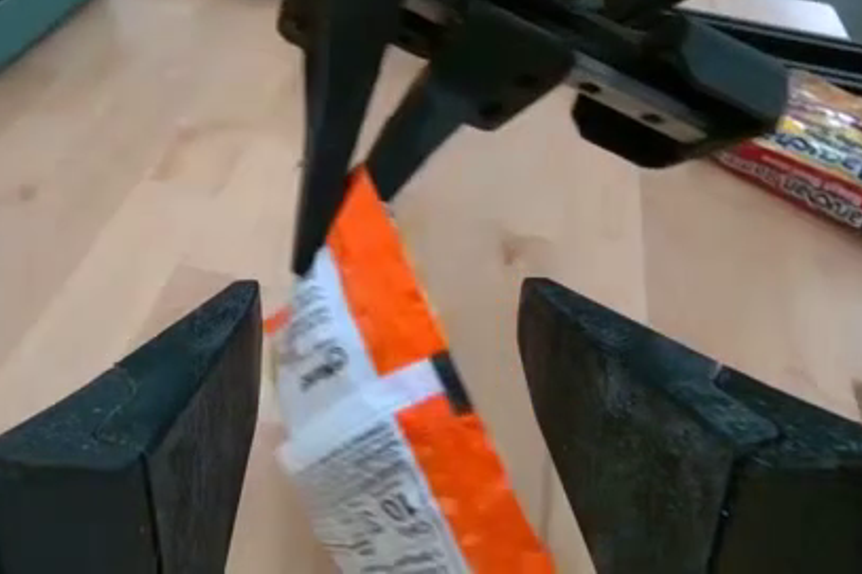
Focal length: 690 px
<question>The distance from the gripper fingertips to the packet @ column 390, row 460 is what (centimeters)? Just the number.</question>
<answer>5.5</answer>
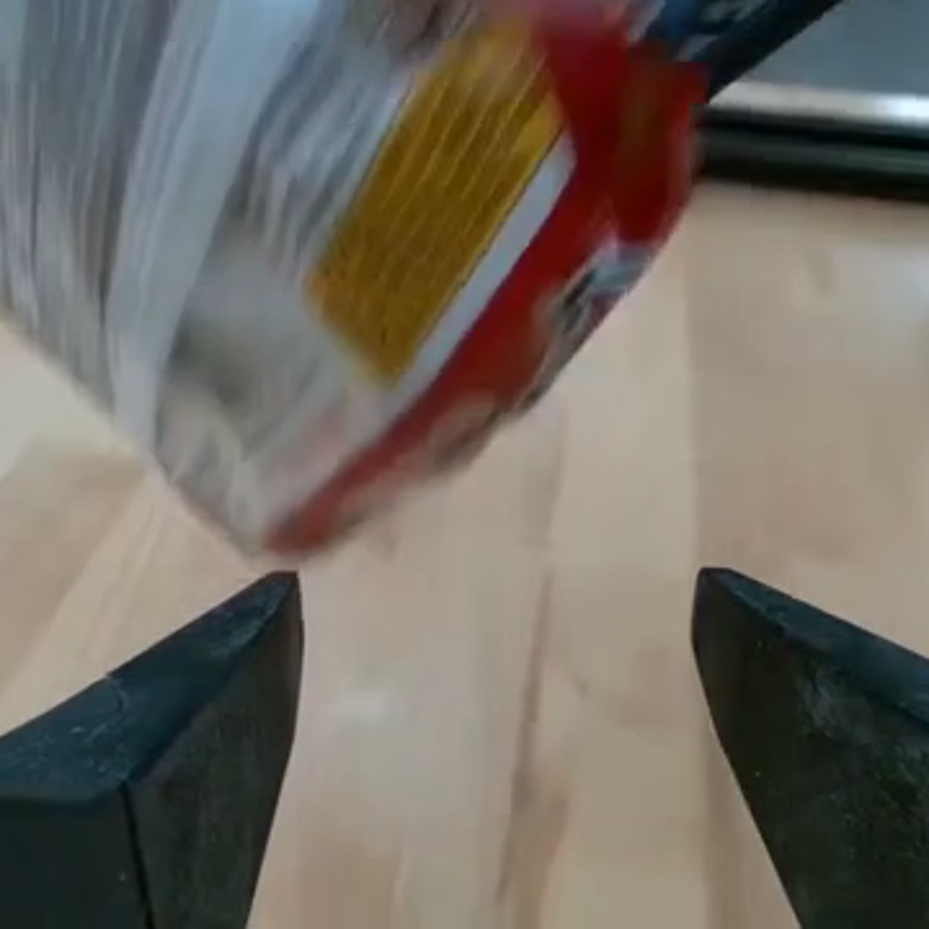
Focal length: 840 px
<question>The distance from the gripper fingertips to the packet @ column 308, row 207 is what (centimeters)? Just the number.</question>
<answer>5.7</answer>
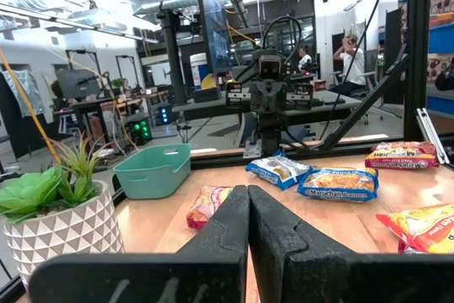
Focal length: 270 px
<question>The distance from the gripper fingertips to the blue-and-white plastic Maruchan noodle packet @ column 341, row 184 is what (centimeters)? Just the number.</question>
<answer>42.2</answer>
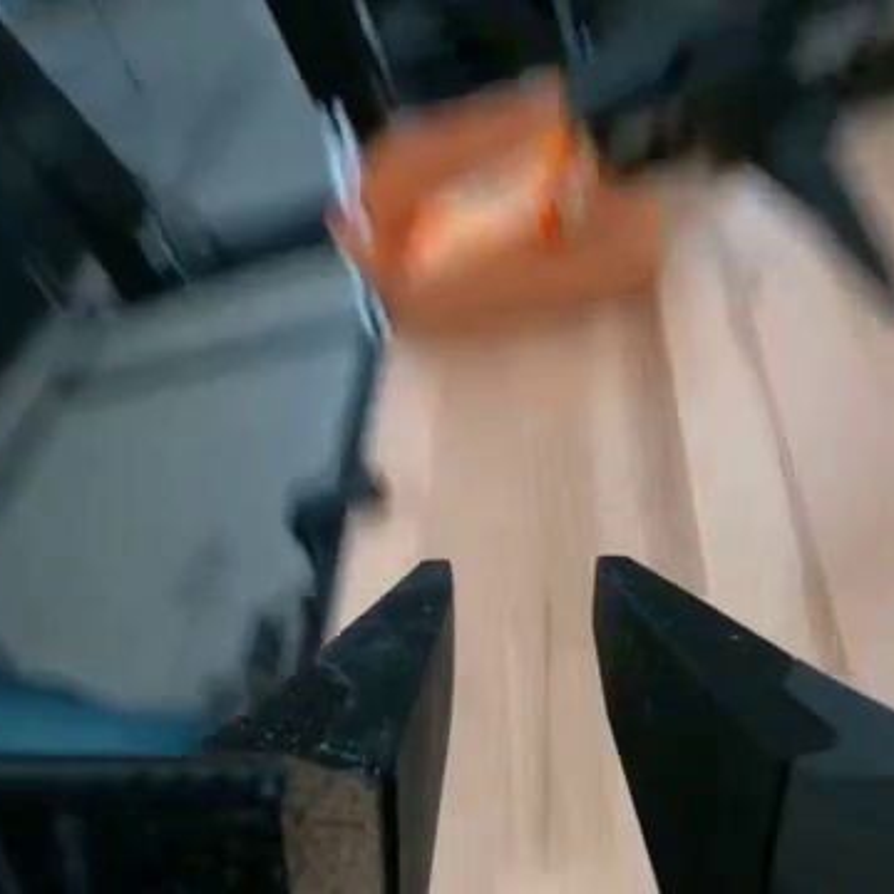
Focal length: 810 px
<question>The distance from the gripper fingertips to the orange bin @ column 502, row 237 is what (centimeters)? Just the number.</question>
<answer>40.8</answer>
